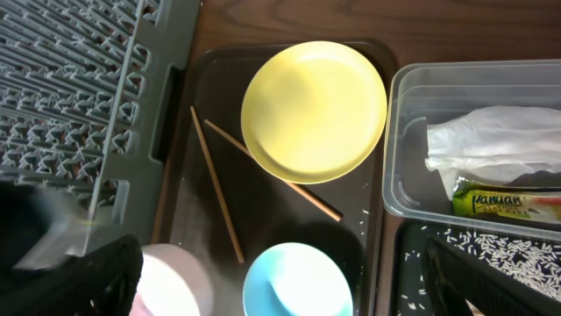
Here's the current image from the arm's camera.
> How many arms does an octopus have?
An octopus has eight arms.
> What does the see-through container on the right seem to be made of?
Clear plastic
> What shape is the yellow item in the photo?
Round, slightly oval
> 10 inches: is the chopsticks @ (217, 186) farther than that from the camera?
yes
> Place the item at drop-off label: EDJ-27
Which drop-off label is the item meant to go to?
The item is meant to go to drop-off label EDJ-27.
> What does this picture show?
Seen from above, a dark tray holds a yellow round dish, a light blue round item and two thin brown sticks, with a grey rack on the left and a clear container on the right.
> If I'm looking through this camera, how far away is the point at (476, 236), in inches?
11.5
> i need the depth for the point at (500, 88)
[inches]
11.2
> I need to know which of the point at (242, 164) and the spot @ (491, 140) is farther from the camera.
point at (242, 164)
